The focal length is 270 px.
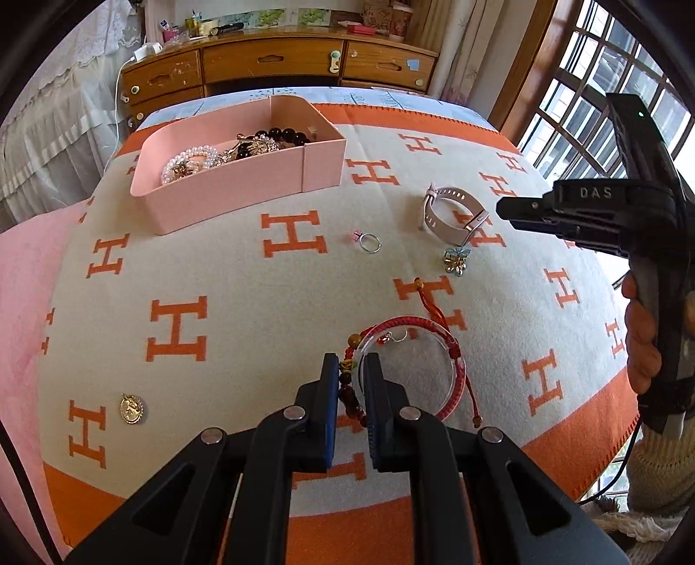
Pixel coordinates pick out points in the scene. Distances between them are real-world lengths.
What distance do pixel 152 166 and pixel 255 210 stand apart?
0.13 m

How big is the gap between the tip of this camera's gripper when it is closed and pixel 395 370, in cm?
4.1

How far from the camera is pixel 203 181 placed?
0.531 feet

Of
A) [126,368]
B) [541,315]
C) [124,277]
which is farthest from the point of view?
[541,315]

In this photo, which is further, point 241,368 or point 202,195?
point 202,195

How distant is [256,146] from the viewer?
0.705ft

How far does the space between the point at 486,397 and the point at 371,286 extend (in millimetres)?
111

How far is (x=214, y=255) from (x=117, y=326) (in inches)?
3.73

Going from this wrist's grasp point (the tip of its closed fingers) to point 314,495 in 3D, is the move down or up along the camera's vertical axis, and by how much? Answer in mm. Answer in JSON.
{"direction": "down", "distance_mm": 74}

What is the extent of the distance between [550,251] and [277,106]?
35.2 centimetres

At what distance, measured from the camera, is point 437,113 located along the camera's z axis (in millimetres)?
375

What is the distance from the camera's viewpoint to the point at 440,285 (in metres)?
0.19

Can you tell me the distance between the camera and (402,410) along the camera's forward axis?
0.07m

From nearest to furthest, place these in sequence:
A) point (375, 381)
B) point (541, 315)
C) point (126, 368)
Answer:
point (375, 381), point (126, 368), point (541, 315)

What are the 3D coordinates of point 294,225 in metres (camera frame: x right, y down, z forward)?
(-0.040, -0.054, 0.200)

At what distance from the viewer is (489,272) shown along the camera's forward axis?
0.20 m

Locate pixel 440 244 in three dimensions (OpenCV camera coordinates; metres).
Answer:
(0.079, -0.043, 0.211)

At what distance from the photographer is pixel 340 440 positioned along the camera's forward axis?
0.13 m

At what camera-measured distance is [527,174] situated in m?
0.32

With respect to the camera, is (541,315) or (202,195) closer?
(202,195)

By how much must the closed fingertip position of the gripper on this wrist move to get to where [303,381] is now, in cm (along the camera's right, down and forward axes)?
(-2.4, 1.5, 1.6)

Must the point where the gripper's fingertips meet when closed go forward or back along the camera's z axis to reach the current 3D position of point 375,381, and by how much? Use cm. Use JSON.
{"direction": "back", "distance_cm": 4.1}

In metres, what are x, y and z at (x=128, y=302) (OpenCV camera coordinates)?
(-0.162, 0.005, 0.150)

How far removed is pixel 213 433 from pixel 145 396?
110 mm

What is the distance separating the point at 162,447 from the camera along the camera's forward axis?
11.2 cm

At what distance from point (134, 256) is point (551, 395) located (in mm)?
360

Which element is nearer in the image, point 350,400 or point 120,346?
point 350,400
